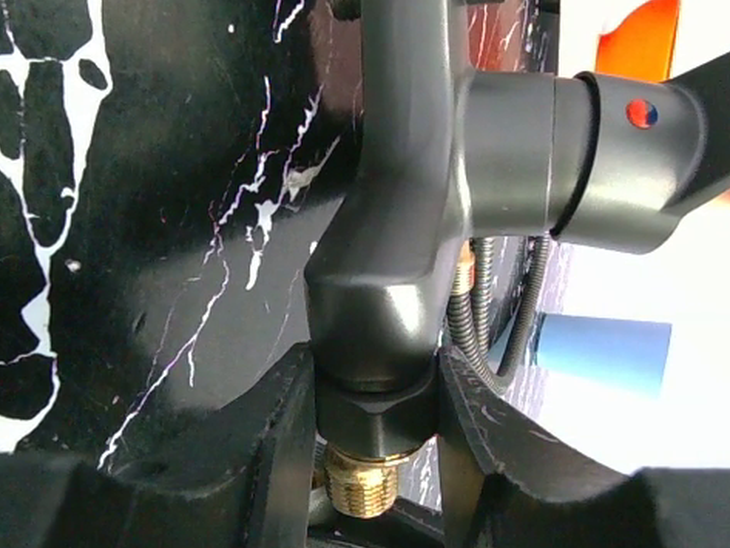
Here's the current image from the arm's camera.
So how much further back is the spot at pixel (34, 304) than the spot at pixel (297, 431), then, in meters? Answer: ~0.025 metres
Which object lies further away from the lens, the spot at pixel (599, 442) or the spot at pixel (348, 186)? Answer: The spot at pixel (599, 442)
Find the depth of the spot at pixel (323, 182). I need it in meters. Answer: ~0.202 metres
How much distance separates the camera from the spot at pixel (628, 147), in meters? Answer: ~0.156 metres
